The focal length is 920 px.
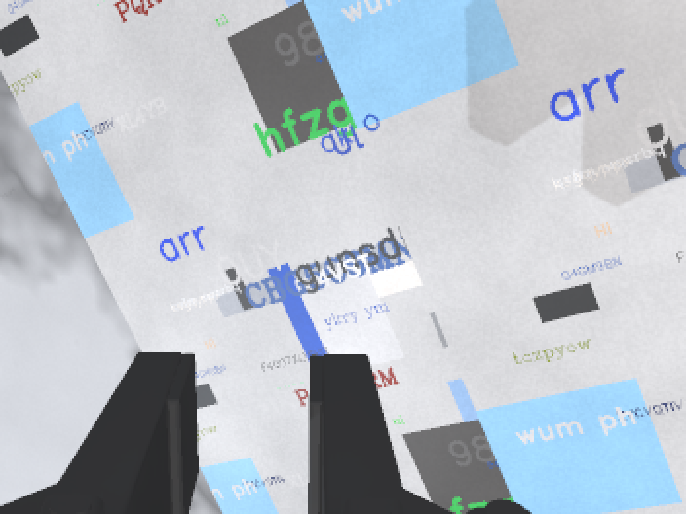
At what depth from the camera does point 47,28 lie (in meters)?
0.211

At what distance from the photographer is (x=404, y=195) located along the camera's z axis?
0.638 feet

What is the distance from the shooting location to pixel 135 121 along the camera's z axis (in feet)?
0.695

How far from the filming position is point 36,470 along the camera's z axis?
267 mm

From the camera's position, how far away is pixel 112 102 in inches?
8.35

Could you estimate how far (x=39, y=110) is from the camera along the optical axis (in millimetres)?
220

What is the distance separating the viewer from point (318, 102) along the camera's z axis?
19.4 cm
